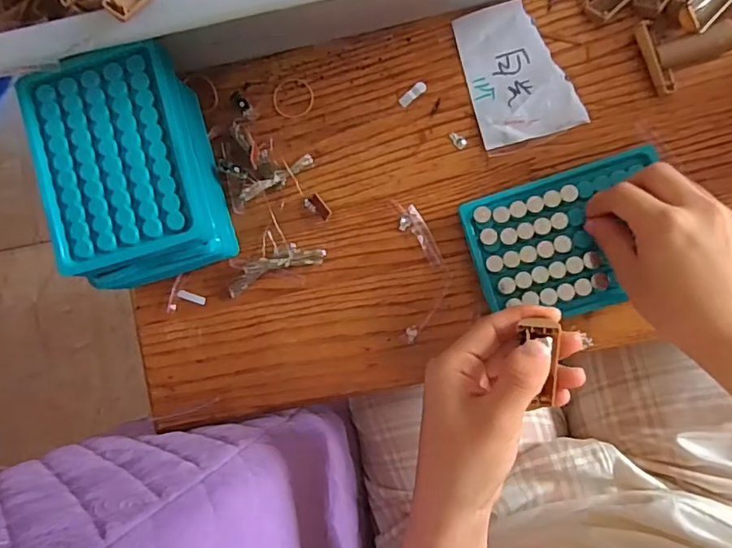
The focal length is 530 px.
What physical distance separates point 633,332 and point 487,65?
21.1 centimetres

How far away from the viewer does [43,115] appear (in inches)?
13.00

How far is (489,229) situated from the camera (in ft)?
1.187

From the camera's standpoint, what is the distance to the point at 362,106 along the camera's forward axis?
15.47 inches

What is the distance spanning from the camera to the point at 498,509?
14.92 inches

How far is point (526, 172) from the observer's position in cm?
37.6

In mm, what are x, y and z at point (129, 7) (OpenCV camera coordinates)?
(-122, -138, 272)

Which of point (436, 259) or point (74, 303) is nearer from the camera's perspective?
point (436, 259)

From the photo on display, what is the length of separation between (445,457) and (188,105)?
286 millimetres

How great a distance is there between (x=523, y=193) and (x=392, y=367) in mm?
152

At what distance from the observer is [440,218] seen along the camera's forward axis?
383 mm

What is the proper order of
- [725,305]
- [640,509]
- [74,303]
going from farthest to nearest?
[74,303]
[640,509]
[725,305]

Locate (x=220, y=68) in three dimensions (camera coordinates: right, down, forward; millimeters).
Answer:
(-110, -156, 400)

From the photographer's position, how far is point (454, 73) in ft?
1.252

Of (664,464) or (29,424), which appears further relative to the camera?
(29,424)

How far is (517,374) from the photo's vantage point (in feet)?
0.859

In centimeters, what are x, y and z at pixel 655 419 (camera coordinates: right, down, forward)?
(21.0, 10.6, 38.9)

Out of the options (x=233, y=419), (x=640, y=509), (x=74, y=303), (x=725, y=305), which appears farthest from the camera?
(x=74, y=303)

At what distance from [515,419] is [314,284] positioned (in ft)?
0.599

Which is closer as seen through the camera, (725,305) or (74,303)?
(725,305)

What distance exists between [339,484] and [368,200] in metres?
0.210

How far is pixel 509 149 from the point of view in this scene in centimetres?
37.6

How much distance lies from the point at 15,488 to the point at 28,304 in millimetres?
776
